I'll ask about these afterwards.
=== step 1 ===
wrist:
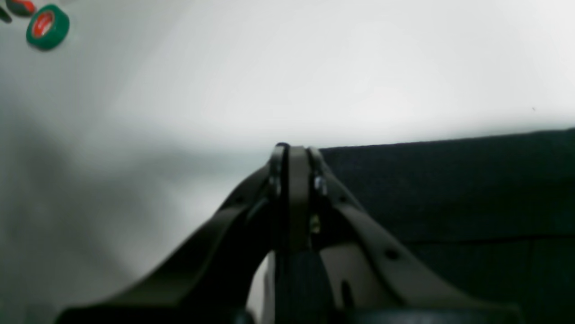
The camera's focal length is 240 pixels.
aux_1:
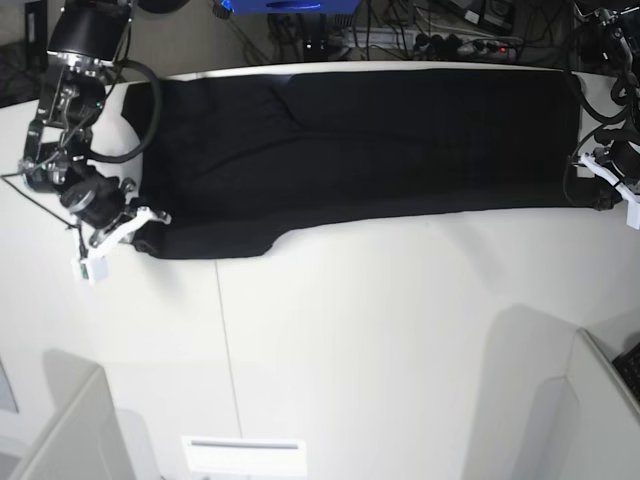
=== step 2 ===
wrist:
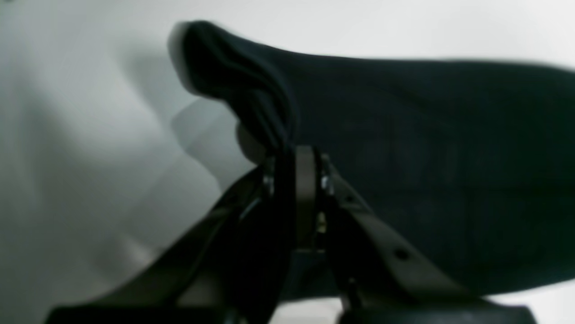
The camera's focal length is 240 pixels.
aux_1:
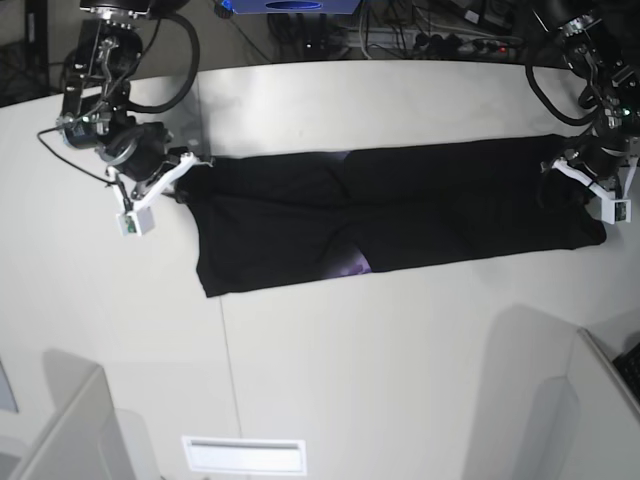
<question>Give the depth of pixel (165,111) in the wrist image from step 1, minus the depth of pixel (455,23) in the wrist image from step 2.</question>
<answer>7.2 cm.</answer>
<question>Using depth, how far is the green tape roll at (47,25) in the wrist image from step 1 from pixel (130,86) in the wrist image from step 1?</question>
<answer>15.7 cm.</answer>
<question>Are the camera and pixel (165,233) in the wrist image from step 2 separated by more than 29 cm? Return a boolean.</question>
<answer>False</answer>
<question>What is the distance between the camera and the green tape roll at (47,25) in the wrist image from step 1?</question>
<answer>30.0 cm.</answer>
